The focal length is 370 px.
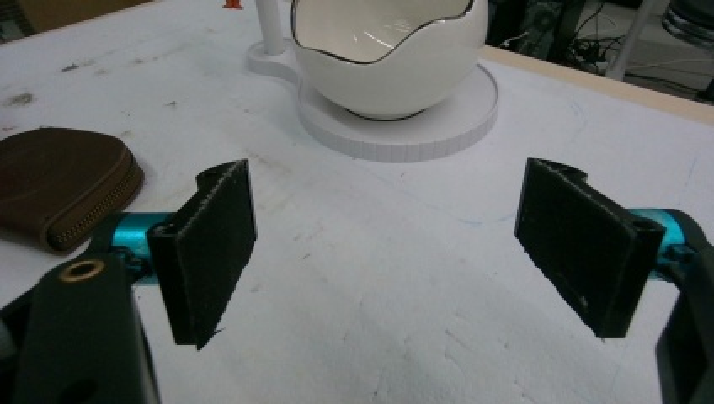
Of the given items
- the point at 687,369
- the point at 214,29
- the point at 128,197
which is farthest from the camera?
the point at 214,29

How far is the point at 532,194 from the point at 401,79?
0.140 meters

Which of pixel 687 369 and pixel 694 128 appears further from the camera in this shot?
pixel 694 128

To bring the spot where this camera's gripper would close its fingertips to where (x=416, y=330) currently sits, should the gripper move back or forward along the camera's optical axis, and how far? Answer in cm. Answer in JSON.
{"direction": "forward", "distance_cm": 5.8}

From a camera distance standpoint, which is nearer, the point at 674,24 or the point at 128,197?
the point at 128,197

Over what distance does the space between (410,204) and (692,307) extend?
16.8cm

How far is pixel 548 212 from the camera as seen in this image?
0.315ft

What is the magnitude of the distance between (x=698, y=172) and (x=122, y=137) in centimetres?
42.0

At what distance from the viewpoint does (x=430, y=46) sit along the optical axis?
20.7cm

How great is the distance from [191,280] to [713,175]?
1.022ft

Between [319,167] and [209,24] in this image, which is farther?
[209,24]

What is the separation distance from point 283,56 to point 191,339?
334mm

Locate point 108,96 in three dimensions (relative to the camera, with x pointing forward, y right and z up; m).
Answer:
(0.347, -0.237, 0.100)

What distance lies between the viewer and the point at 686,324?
6.4 centimetres

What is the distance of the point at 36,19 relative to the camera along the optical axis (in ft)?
5.113

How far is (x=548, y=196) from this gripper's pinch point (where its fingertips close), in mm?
45

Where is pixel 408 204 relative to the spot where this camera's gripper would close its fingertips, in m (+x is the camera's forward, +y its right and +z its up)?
(0.116, 0.023, 0.005)

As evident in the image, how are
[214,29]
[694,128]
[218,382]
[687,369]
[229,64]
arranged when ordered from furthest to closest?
1. [214,29]
2. [229,64]
3. [694,128]
4. [218,382]
5. [687,369]

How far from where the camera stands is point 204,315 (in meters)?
0.079

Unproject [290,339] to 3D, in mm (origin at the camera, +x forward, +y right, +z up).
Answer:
(170, -31, -64)

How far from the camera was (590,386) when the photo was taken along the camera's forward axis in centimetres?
15.0

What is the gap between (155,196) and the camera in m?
0.244

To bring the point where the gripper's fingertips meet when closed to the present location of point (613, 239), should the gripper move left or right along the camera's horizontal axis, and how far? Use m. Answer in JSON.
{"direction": "right", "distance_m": 0.044}

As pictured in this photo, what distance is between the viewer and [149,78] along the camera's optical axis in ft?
1.212

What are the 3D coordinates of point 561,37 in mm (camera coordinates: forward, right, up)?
(1537, 868, 693)

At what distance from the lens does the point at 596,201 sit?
0.081 meters

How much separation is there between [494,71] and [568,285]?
0.303 metres
